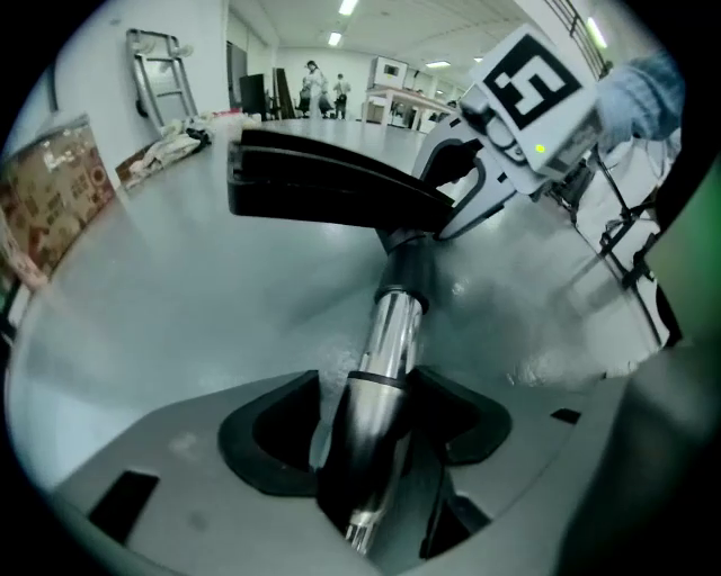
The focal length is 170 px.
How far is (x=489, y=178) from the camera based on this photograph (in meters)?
0.116

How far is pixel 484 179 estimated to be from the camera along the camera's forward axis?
12.0 cm

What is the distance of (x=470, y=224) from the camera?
0.479 feet

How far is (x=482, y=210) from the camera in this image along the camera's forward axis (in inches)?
5.13

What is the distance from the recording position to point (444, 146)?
0.135 m

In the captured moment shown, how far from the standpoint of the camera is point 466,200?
14.0 cm
